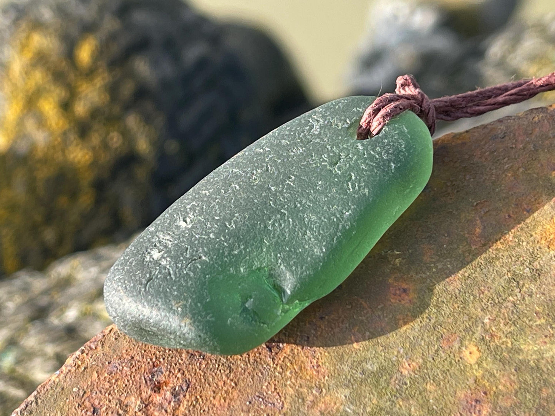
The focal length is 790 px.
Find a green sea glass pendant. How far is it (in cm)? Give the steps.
Location: (269, 231)
Edge pixels: (122, 329), (424, 125)
Apparent size = sqrt((424 - 122)**2 + (329 - 125)**2) = 364 px
Physical size ~ 3.3 cm
Distance from the camera = focal length * physical size / apparent size = 790 * 3.3 / 364 = 7.2 cm
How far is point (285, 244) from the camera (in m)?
0.07
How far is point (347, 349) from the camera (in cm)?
7.2
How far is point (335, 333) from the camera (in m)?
0.07
